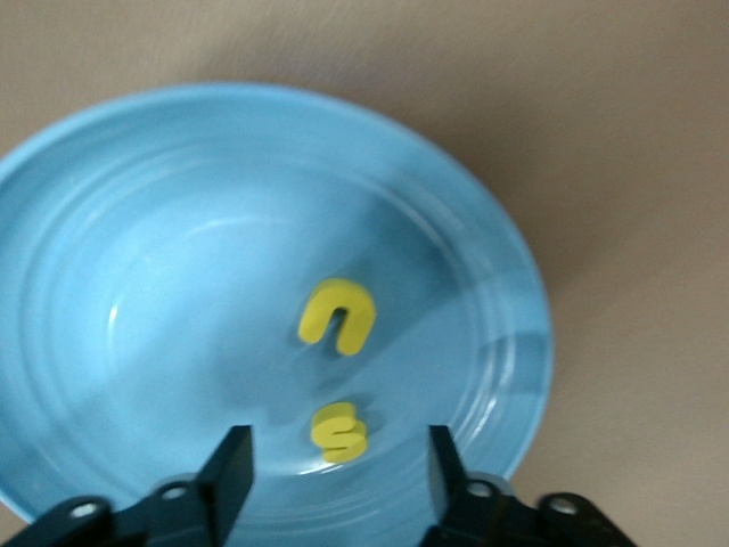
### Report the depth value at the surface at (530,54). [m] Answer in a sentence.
Seen from the camera, the surface at (530,54) lies at a depth of 0.137 metres.

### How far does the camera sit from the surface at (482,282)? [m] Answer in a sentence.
The depth at the surface at (482,282) is 0.148 metres.

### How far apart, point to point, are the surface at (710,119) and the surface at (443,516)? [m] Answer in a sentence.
Between the surface at (710,119) and the surface at (443,516), the distance is 0.156 metres.

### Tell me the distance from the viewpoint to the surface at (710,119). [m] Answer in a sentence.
The camera sees the surface at (710,119) at a depth of 0.150 metres.

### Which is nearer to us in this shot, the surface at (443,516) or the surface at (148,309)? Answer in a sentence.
In the comparison between the surface at (443,516) and the surface at (148,309), the closer to the camera is the surface at (443,516).

